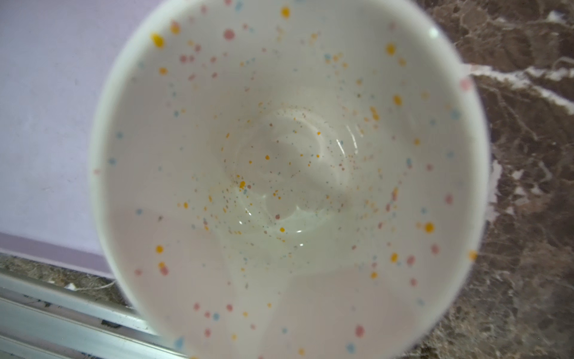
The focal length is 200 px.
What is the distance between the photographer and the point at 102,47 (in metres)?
0.139

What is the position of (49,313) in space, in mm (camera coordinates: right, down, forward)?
(-187, 100, 160)

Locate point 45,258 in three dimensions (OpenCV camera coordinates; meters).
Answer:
(-0.170, 0.052, 0.143)

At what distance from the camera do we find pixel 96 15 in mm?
138

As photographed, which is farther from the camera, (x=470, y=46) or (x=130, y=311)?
(x=130, y=311)

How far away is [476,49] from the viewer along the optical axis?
13.1cm

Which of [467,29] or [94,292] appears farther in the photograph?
[94,292]

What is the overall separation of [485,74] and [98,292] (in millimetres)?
314

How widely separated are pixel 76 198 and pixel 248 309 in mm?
165

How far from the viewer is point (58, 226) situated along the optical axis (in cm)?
15.0

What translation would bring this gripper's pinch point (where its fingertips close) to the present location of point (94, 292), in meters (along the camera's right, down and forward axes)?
(-0.147, 0.032, 0.062)

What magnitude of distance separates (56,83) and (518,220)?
0.333 m

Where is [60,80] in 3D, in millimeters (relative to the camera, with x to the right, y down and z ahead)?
(-158, -65, 142)

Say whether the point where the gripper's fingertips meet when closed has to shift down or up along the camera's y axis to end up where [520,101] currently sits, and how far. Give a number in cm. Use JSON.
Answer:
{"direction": "up", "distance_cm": 9.8}

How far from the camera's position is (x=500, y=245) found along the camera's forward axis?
0.138m

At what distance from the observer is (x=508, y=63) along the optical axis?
0.428ft

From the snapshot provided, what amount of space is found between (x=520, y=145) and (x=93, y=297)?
0.325 meters

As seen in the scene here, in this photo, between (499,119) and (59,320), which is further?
(59,320)

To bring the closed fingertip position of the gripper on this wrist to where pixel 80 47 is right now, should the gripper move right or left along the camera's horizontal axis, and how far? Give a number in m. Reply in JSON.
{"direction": "left", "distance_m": 0.141}

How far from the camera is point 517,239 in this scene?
138mm

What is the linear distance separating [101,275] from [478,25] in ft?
0.988

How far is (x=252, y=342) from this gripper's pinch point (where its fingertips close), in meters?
0.040

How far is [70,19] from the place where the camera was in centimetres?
13.9

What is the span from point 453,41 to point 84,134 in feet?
0.851

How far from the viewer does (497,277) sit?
0.140m
